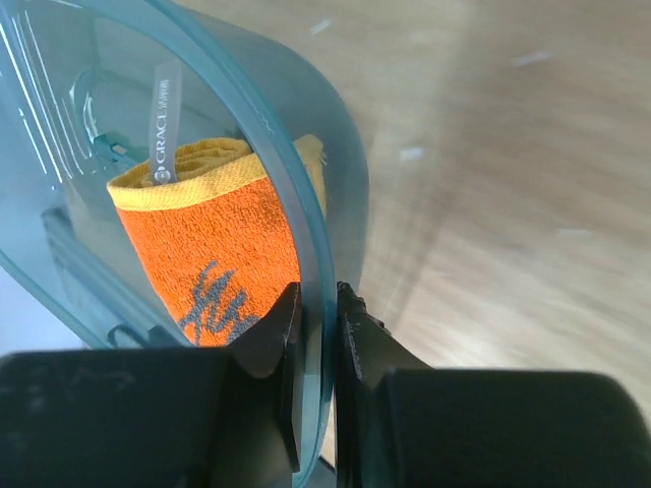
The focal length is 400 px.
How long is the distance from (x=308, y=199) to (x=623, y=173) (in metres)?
0.097

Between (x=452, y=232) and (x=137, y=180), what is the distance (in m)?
0.129

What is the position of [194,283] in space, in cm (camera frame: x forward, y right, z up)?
(16.3, -5.4, -1.6)

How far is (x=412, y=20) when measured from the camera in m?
0.136

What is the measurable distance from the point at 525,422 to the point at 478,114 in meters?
0.127

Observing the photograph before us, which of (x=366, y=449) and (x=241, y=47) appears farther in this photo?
(x=241, y=47)

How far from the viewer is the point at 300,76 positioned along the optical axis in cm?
17.2

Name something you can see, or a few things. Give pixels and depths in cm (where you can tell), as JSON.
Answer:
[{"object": "translucent tag", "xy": [163, 112]}, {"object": "orange towel", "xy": [219, 253], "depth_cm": 15.2}, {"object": "translucent teal tub", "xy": [332, 173], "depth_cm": 17.7}]

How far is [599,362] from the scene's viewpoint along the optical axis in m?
0.150

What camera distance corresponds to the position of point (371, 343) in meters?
0.087

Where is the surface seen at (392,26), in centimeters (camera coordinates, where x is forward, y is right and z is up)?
(14.1, 2.3, 7.7)

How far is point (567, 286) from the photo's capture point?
0.144 meters

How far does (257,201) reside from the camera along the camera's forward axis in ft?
0.455

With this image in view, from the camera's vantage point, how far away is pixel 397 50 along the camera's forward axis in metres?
0.144

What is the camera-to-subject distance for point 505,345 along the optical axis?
171mm

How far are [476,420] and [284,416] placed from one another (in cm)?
4.4

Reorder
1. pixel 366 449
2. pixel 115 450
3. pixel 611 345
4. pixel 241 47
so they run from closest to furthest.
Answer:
pixel 115 450
pixel 366 449
pixel 611 345
pixel 241 47

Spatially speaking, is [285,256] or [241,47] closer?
[285,256]
